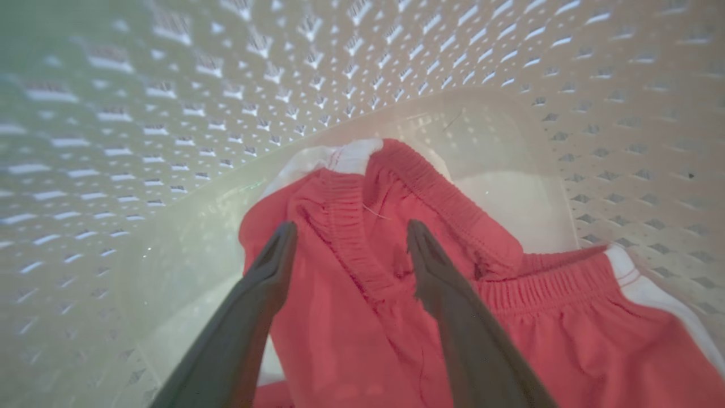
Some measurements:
Quick one: depth of pixel x=141, y=331?
(1) 15.4 centimetres
(2) 32.7 centimetres
(3) 22.5 centimetres
(4) 47.6 centimetres
Answer:
(1)
is pixel x=89, y=382 further away than 9 centimetres from cam
(1) Yes
(2) No
Answer:
(1)
What's the camera's distance to pixel x=169, y=333?
(1) 7.7 centimetres
(2) 3.8 centimetres
(3) 15.7 centimetres
(4) 1.8 centimetres
Answer:
(3)
the camera and pixel x=200, y=255 less than 8 centimetres apart?
(1) No
(2) Yes
Answer:
(1)
Say the depth of pixel x=169, y=333.
(1) 15.7 centimetres
(2) 23.9 centimetres
Answer:
(1)
Compute the norm of the vector from pixel x=169, y=333 to pixel x=200, y=255.
(1) 5.1 centimetres
(2) 11.2 centimetres
Answer:
(1)
